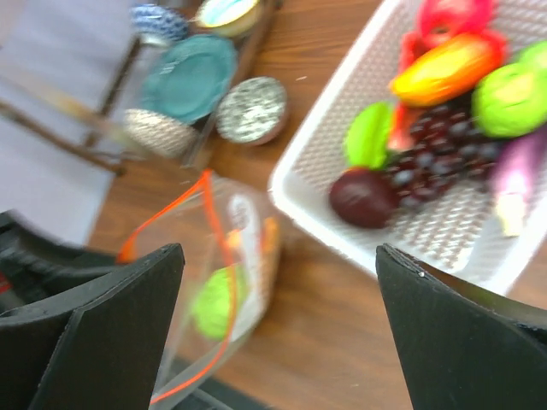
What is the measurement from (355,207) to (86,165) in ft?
1.931

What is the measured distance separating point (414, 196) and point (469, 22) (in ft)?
0.632

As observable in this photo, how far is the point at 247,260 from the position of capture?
0.304 metres

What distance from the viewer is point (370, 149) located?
0.423 meters

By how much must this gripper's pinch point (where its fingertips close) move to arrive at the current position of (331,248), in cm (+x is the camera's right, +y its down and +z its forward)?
(7.2, 3.5, 31.6)

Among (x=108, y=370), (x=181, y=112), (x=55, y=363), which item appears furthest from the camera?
(x=181, y=112)

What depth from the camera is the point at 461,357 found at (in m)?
0.079

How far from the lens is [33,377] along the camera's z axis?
6.2 cm

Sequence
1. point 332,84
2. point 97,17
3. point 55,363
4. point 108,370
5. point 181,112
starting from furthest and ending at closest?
point 97,17 → point 181,112 → point 332,84 → point 108,370 → point 55,363

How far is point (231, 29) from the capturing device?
568mm

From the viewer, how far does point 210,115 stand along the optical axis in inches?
21.53

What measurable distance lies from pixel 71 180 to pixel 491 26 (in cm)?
75.0

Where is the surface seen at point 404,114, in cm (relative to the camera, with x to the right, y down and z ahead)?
(14.9, -11.5, 40.2)

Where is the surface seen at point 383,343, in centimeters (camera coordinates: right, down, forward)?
(12.4, 16.1, 40.3)

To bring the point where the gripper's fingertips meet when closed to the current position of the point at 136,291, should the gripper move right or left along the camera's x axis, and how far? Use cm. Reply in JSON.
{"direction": "left", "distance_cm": 4.3}

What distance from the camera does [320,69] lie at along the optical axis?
1.828 ft

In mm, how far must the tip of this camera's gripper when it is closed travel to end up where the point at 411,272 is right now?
60

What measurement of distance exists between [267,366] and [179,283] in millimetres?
362

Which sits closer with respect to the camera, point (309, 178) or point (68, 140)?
point (309, 178)

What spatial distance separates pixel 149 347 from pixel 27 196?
66.0 cm

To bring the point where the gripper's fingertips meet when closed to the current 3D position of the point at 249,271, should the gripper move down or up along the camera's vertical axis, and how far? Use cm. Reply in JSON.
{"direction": "down", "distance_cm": 3.7}

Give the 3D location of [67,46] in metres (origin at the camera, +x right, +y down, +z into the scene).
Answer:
(-0.402, -0.310, 0.628)

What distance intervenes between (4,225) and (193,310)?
9.93 inches

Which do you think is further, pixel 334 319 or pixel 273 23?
pixel 273 23

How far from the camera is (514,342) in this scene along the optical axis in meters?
0.061

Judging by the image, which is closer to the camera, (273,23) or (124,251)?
(124,251)

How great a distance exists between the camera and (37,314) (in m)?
0.072
